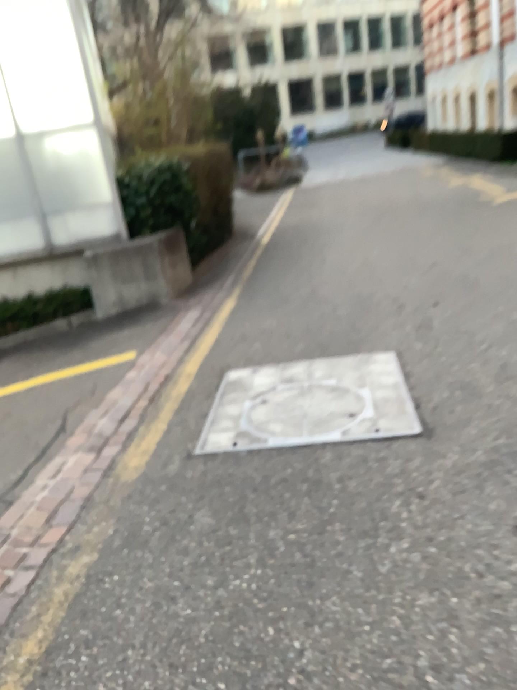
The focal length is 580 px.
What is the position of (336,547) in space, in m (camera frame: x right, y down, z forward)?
(0.28, 0.73, 2.03)

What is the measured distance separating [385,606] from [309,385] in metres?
1.69

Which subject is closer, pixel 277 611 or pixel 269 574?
pixel 277 611

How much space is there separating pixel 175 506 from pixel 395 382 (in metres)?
1.43

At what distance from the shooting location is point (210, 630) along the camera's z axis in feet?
5.83

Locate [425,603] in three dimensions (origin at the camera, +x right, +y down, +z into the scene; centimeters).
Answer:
(50, 79, 173)

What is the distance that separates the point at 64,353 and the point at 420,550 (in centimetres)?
367

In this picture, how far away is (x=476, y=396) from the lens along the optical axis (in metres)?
2.91

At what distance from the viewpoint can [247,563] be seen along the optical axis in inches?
79.7

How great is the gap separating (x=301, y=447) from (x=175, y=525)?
0.71 metres

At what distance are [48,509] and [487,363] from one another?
2390 mm

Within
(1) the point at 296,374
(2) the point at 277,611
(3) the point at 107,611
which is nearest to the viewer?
(2) the point at 277,611

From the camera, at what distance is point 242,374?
3.67 m

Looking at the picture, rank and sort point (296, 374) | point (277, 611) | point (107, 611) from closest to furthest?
point (277, 611) < point (107, 611) < point (296, 374)

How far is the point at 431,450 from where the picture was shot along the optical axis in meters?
2.52

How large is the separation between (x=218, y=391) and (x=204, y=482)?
0.98 metres

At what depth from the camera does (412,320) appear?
4.18 m

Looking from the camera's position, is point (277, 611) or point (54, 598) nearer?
point (277, 611)

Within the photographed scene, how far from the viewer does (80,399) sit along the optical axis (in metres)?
3.71

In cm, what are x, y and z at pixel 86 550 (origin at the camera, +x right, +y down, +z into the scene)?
(-66, 82, 226)

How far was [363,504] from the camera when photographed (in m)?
2.23

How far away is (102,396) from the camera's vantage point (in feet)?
12.0

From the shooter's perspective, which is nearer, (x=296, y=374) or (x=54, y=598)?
(x=54, y=598)
